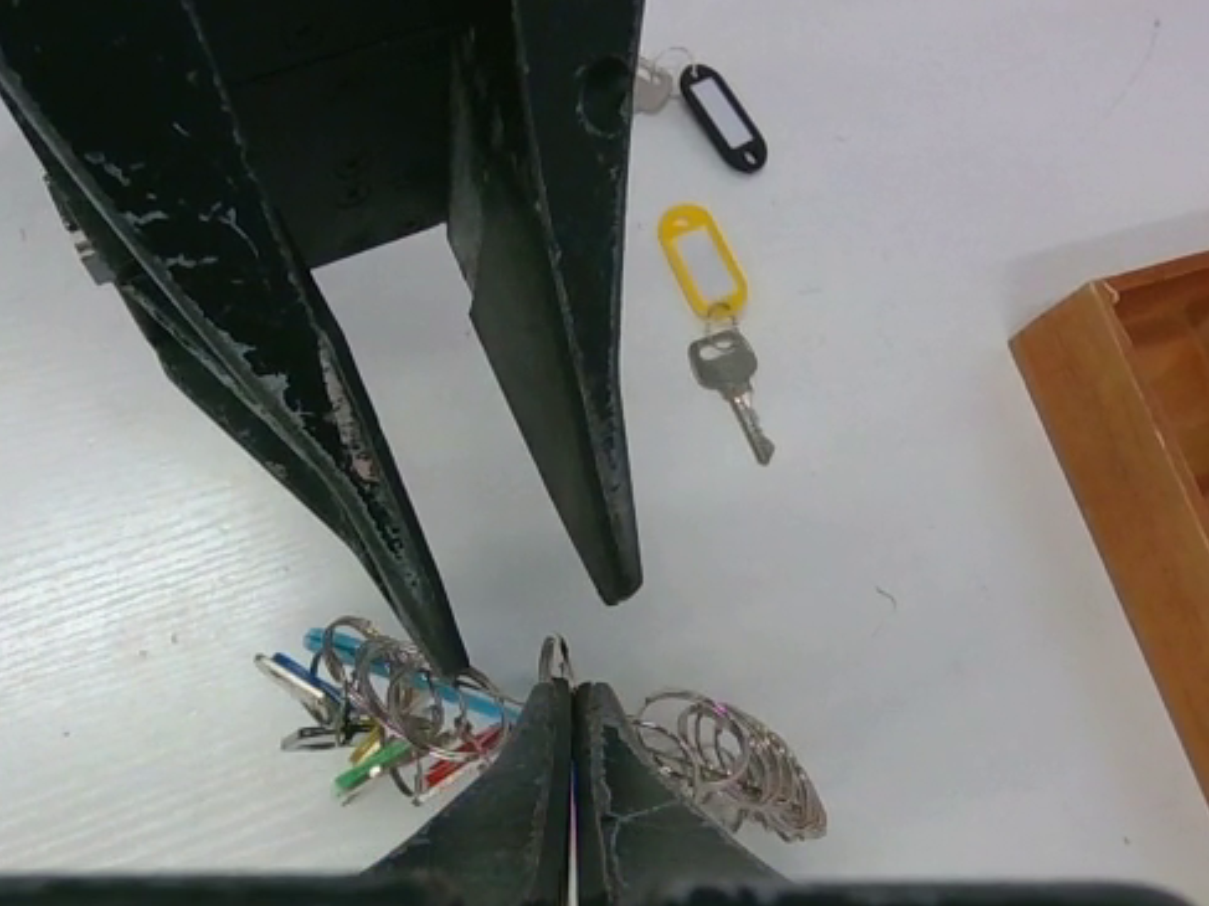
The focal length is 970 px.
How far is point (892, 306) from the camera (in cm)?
38.1
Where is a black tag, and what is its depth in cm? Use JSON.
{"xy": [733, 135], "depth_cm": 37.6}
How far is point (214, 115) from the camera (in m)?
0.104
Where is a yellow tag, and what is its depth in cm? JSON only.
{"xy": [701, 259], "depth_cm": 36.6}
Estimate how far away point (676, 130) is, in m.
0.378
